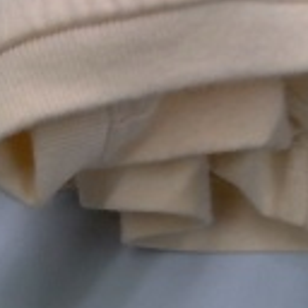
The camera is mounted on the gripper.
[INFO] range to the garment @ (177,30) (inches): 3.1
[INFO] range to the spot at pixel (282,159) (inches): 5.4
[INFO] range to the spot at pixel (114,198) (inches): 5.0
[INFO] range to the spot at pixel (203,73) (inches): 3.2
